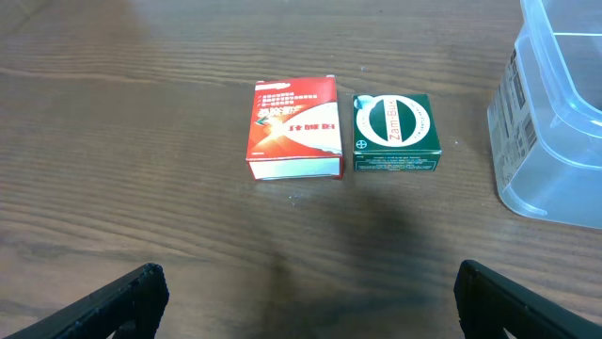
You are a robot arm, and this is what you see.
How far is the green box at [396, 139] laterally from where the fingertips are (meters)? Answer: 0.070 m to the right, roughly.
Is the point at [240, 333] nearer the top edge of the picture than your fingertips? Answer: No.
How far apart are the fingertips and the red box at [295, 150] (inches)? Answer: Looks like 5.5 in.
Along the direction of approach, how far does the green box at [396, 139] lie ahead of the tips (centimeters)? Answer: About 14.3 cm.
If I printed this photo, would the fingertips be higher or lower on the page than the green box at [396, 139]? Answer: In the photo, the fingertips appear lower than the green box at [396, 139].
